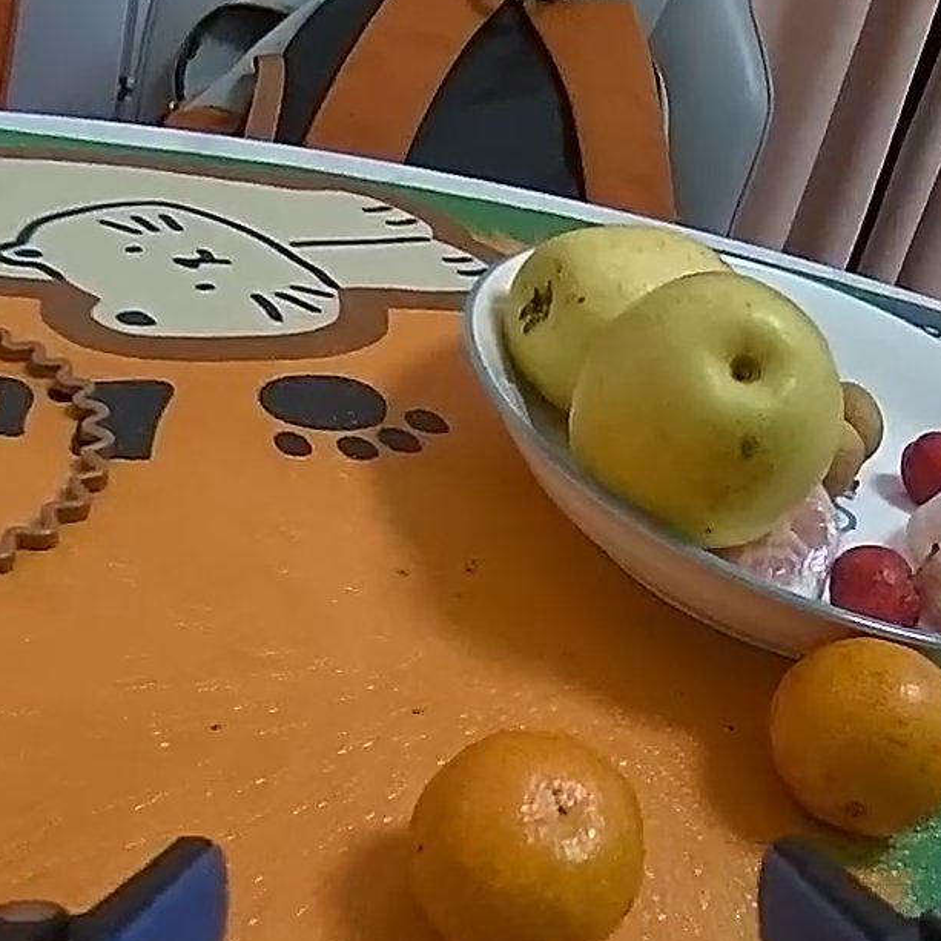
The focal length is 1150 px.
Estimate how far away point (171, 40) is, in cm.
75.1
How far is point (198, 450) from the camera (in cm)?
29.2
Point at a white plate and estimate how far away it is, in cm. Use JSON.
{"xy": [923, 383], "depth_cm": 37.9}
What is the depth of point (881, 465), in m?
0.36
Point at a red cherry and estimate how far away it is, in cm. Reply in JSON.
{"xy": [940, 459], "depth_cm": 34.0}
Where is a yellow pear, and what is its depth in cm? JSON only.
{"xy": [709, 396], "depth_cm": 22.2}
